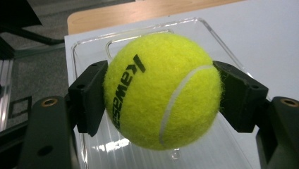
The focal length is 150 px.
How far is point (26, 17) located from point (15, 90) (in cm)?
47.2

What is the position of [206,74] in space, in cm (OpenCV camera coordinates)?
(2.9, -0.5, 7.7)

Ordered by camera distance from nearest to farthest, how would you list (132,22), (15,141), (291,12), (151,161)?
(15,141) < (151,161) < (132,22) < (291,12)

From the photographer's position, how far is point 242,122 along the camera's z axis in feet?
0.268

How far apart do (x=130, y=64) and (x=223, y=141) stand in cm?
16.1

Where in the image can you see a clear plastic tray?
[87, 42]

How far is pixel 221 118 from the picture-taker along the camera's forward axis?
194mm

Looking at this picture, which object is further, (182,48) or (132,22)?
(132,22)

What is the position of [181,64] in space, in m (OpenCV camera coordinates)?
(0.016, -0.009, 0.073)

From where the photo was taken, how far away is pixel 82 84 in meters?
0.079

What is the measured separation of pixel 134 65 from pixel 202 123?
4.7 centimetres

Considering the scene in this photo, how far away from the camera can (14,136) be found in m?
0.065

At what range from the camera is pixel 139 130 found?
8.0cm

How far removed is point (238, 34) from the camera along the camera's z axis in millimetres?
282

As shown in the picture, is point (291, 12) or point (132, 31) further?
point (291, 12)

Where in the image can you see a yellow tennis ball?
(159, 91)

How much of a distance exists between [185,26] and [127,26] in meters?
0.136

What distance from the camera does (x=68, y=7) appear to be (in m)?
1.402

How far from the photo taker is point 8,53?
105.2cm
